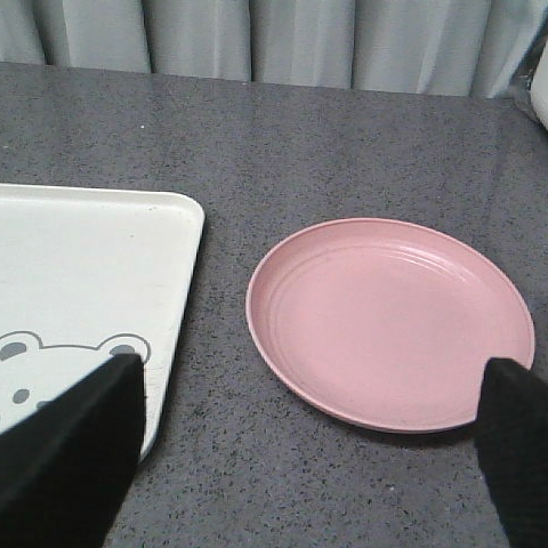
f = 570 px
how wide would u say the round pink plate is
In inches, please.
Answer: 7.5 inches
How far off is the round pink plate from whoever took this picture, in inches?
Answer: 16.2 inches
